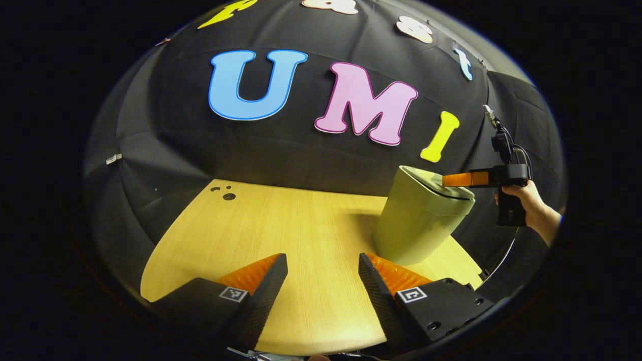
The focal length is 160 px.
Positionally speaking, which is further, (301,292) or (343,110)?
(343,110)

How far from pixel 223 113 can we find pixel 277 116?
0.640 feet

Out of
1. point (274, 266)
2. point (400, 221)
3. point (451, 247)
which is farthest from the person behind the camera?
point (451, 247)

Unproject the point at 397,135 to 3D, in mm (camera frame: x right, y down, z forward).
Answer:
(307, -209, 575)

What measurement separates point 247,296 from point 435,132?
0.832 metres

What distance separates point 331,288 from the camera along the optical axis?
31.1 centimetres

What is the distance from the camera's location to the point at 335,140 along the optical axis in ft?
1.894

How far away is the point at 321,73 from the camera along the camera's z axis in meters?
0.425

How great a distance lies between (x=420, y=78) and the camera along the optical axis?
17.10 inches

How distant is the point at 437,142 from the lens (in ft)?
1.989

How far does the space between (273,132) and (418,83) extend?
2.038 feet

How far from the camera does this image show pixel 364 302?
27.5cm

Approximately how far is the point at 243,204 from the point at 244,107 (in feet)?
1.300

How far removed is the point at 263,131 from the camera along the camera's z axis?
522 mm

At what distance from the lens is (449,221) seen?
31.0cm

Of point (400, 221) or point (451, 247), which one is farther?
point (451, 247)

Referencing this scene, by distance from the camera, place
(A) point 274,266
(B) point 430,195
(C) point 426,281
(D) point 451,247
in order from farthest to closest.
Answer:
1. (D) point 451,247
2. (B) point 430,195
3. (A) point 274,266
4. (C) point 426,281

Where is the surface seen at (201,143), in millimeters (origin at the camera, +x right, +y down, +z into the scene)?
(-458, -168, 487)

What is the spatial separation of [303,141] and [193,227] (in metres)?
0.514

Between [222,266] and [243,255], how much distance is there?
73 mm

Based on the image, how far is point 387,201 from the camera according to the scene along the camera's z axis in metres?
0.472

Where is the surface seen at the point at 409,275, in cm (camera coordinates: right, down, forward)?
(6.7, 8.0, 8.7)
